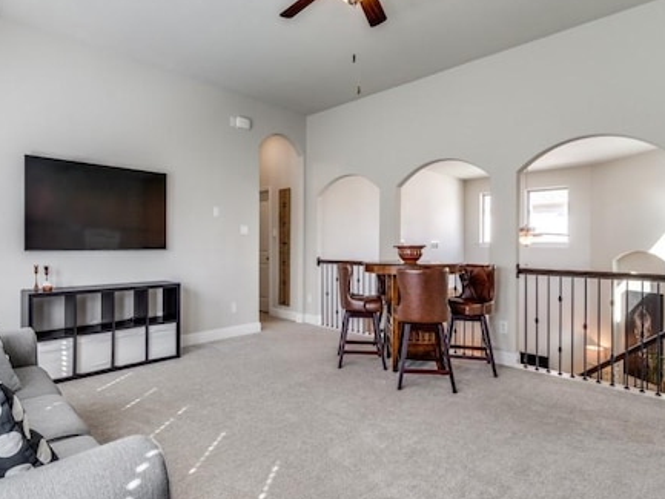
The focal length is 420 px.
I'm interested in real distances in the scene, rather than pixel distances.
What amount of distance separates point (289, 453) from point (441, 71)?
426 cm

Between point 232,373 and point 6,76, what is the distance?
3.30 metres

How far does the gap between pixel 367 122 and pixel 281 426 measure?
13.5ft

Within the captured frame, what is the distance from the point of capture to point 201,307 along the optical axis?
489 cm

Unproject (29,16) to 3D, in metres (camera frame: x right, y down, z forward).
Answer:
(-2.62, -2.01, 3.37)

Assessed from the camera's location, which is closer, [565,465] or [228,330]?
[565,465]

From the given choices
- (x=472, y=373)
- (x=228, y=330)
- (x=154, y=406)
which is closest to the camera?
(x=154, y=406)

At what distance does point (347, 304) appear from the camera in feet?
13.7

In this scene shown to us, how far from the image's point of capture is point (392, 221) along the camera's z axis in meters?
5.40

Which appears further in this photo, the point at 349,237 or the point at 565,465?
the point at 349,237

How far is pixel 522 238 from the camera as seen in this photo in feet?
27.9

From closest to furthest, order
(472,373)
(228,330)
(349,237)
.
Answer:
(472,373)
(228,330)
(349,237)

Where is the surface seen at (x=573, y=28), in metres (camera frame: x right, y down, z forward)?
(2.10, -1.96, 4.01)

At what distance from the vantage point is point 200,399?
3095 mm

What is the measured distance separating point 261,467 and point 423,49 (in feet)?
13.1

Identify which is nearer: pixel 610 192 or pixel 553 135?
pixel 553 135

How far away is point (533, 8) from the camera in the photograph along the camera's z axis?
368cm

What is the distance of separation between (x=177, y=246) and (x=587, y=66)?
433cm

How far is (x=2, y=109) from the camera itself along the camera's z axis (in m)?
3.37

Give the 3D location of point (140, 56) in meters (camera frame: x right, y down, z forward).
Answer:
(-2.00, -2.00, 4.16)

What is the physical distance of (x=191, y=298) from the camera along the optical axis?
15.7ft

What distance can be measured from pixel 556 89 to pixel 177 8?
3.44 meters

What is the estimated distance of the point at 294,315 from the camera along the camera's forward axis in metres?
6.49
